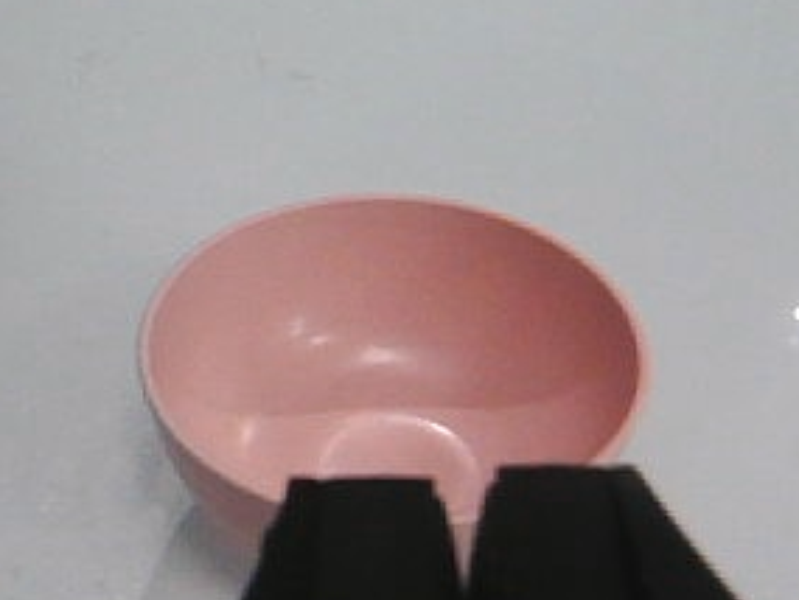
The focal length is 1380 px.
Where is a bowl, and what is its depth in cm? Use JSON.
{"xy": [357, 332], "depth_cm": 41.7}
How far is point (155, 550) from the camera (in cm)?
37.3
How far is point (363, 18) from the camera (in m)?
0.644
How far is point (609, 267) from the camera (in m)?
0.494
